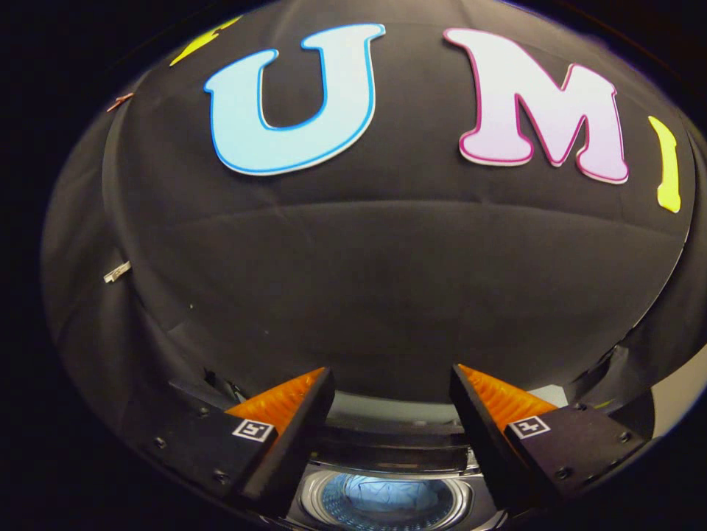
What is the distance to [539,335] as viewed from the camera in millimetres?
422

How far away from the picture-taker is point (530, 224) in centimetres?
30.2

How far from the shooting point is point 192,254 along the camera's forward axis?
466 mm

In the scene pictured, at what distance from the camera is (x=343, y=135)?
0.956ft

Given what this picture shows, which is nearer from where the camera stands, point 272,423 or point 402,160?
point 272,423

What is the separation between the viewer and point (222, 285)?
499mm

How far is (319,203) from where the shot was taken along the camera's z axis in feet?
1.165

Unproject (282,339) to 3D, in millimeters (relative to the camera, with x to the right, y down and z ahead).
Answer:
(-187, 211, 571)

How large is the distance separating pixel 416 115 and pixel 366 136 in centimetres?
7.7

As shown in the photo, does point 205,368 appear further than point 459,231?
Yes

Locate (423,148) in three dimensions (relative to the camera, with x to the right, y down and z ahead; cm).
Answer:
(8.7, -18.5, 28.4)

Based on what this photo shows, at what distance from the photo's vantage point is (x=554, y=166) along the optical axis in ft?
0.784

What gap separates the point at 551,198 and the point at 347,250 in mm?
350

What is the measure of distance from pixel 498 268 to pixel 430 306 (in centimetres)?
15.0

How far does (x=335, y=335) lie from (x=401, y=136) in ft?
1.512

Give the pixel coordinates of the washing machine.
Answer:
(387,450)

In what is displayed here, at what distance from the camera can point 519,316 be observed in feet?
1.322

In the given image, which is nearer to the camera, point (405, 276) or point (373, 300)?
point (405, 276)
